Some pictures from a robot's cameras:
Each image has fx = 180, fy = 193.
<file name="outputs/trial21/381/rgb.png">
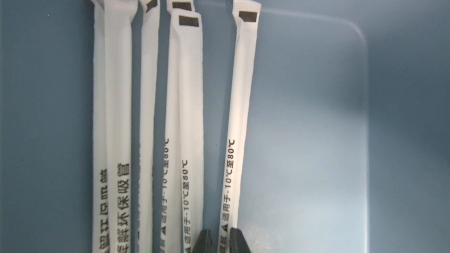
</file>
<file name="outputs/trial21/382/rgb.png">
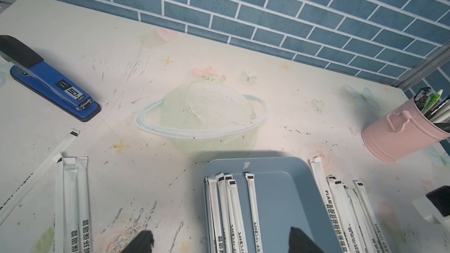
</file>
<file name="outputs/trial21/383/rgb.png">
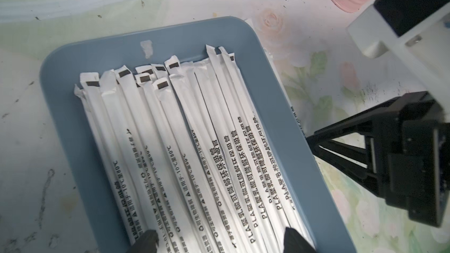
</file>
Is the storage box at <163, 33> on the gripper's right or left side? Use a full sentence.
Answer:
The storage box at <163, 33> is positioned to the gripper's left.
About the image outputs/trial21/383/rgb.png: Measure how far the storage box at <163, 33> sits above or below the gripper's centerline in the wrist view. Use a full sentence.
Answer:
In the eye-in-hand camera, the up/down gap between the gripper's aim and the storage box at <163, 33> is 3.4 inches up.
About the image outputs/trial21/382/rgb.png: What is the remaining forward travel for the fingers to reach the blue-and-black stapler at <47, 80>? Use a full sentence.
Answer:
Only counting the approach direction, the blue-and-black stapler at <47, 80> is forward of the fingertip plane by 7.9 inches.
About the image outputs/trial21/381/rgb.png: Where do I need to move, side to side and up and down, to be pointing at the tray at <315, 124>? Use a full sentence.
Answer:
In the plane at right angles to the fingers, the tool must move to align with the tray at <315, 124> by 2.3 inches right and 1.6 inches up.
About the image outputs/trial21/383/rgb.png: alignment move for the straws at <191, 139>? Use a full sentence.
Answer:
Lining up the fingers on the straws at <191, 139> means moving them 1.1 inches left and 0.0 inches up.
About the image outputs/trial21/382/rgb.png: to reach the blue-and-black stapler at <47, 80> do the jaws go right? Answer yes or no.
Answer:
no
